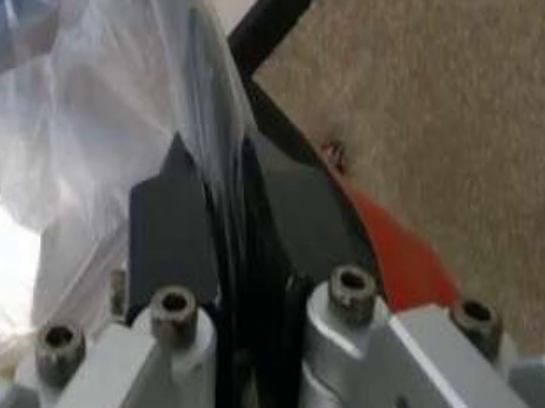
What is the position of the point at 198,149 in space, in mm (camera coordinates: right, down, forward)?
(-16, -9, 122)

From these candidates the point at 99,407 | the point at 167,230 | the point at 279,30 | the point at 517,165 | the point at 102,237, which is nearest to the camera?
the point at 99,407

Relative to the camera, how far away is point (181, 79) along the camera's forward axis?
12.7cm

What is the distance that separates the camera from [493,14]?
47.9 cm

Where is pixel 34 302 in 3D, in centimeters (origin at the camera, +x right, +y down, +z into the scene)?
(-7.2, 2.3, 16.5)

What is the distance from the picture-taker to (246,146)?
125 millimetres

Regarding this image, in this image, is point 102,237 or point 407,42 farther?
point 407,42

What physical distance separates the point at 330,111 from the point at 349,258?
18.18 inches

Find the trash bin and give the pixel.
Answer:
[405,254]

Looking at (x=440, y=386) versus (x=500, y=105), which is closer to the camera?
(x=440, y=386)

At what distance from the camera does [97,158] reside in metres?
0.16

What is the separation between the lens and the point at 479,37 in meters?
0.48

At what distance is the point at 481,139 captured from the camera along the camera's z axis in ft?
1.56

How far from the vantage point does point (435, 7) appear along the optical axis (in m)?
0.50

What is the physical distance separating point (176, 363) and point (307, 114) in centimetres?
49.4

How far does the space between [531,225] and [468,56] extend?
10.9 centimetres

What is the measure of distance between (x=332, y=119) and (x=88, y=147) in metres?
0.41

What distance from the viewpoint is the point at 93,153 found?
156 millimetres
